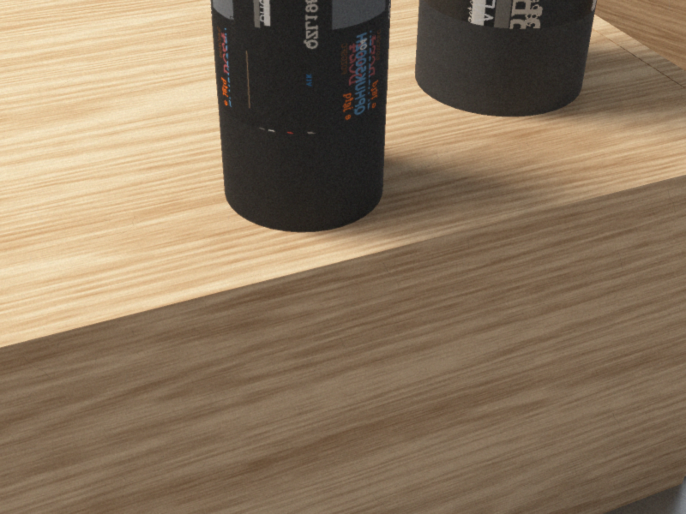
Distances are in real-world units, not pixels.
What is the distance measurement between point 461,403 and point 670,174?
124 millimetres

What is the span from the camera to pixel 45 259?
331 mm

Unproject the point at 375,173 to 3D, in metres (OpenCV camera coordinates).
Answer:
(0.012, -0.030, 0.350)

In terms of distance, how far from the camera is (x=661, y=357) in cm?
44.5

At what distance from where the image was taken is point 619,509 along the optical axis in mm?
507

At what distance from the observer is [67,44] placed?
47.1cm

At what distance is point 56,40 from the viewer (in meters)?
0.474

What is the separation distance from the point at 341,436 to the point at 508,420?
0.270ft

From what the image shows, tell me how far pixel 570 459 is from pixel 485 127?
167mm

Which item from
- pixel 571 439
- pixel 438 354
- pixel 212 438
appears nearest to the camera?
pixel 212 438

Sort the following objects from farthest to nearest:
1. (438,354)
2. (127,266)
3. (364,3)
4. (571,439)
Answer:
(571,439) → (438,354) → (127,266) → (364,3)

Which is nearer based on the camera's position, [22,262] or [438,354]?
[22,262]

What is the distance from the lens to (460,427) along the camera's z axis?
0.413 metres

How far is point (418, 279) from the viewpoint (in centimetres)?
35.3

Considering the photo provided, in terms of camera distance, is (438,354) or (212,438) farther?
(438,354)

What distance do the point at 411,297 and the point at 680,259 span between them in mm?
129

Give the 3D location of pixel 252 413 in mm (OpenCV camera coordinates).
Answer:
(-33, 57, 357)

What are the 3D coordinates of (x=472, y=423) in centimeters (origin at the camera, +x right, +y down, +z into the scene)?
(5.5, 7.1, 41.5)

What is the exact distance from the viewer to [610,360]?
430mm

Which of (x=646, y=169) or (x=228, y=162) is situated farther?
(x=646, y=169)

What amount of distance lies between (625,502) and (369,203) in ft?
0.831

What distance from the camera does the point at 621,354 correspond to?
431mm

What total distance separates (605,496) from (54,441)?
0.292 m
